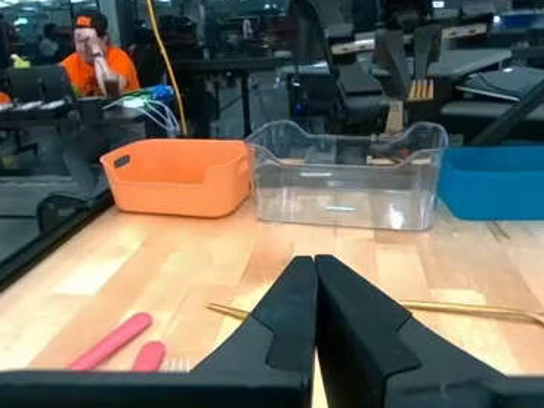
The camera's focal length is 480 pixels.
Vertically, in the gripper's view, how far is the pink handle @ (135, 325) from the jaws' center line? Don't use digits.
Down one hundred ninety-seven millimetres

Exercise: find the lateral displacement from the fingertips to the pink handle @ (135, 325). Don't use digits.
Left one hundred twenty-four millimetres

how far in front of the tool tip is the pink handle @ (135, 325), along the approach
Don't use digits.
Two hundred fifty-three millimetres

